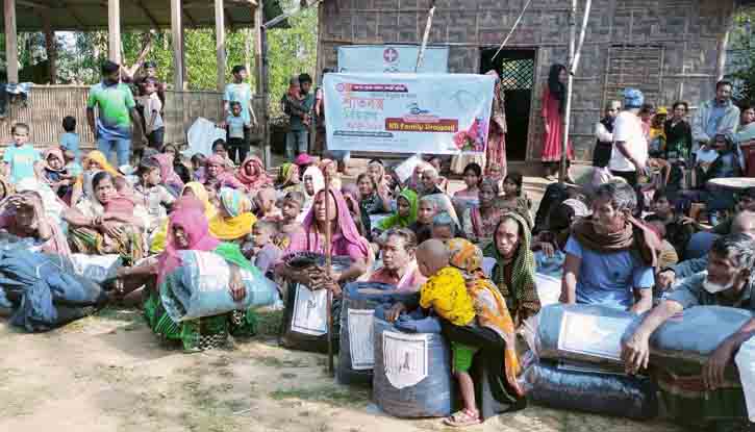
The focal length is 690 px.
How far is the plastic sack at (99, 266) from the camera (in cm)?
525.8
